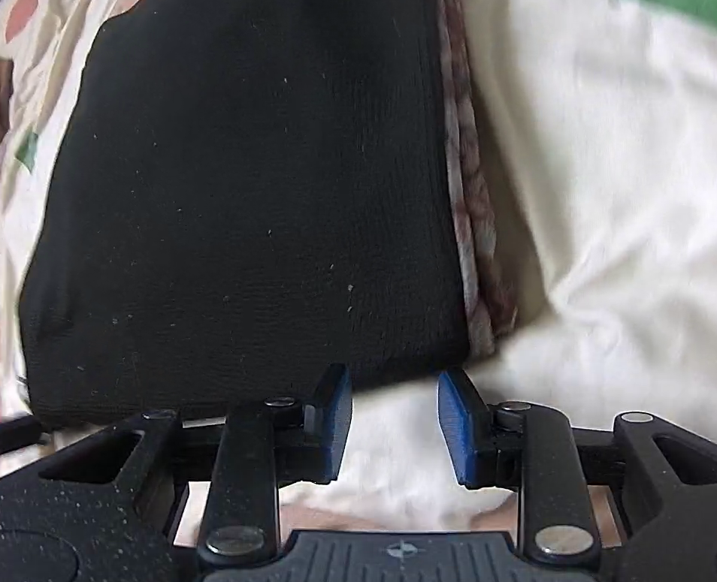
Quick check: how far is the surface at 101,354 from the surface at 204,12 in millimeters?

180mm

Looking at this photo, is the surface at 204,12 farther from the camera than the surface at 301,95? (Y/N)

Y

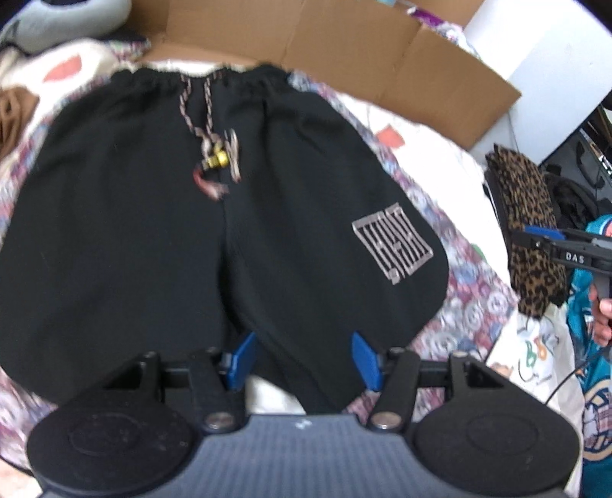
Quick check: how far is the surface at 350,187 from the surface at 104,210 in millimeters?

269mm

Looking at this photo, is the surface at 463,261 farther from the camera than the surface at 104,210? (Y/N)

Y

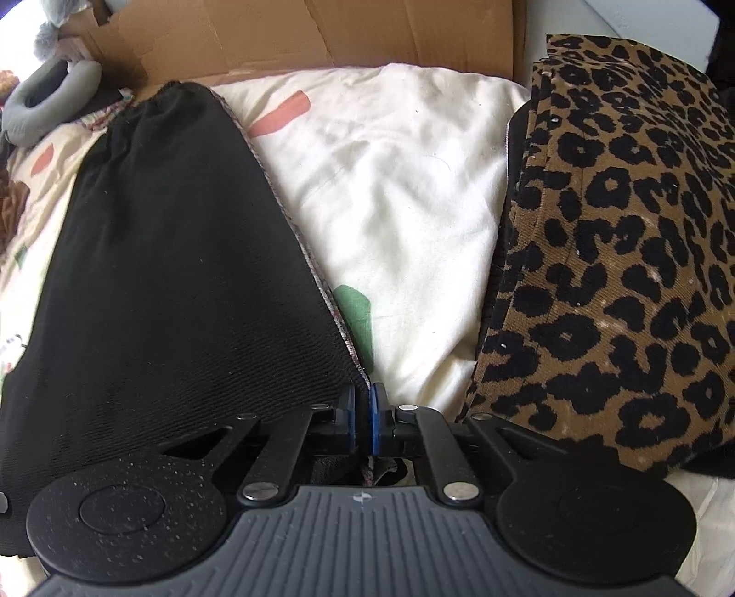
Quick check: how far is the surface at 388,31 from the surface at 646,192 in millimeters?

311mm

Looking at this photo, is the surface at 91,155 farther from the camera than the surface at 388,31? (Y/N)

Y

